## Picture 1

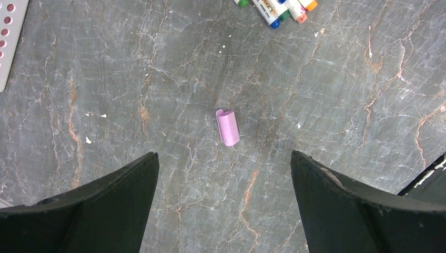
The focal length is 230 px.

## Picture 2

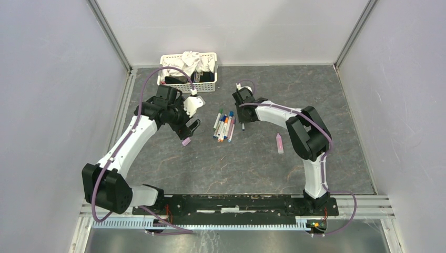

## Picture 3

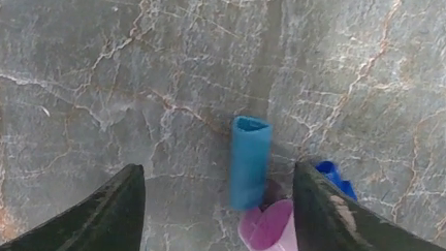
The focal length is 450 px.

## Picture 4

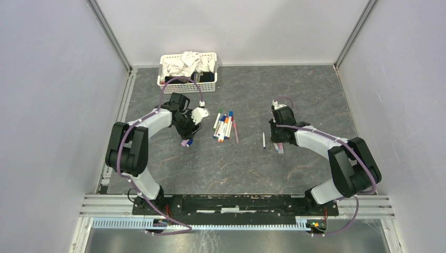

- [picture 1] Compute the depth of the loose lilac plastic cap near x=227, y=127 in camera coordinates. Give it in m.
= 0.270
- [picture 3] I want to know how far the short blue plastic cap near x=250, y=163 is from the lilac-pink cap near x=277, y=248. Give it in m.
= 0.029
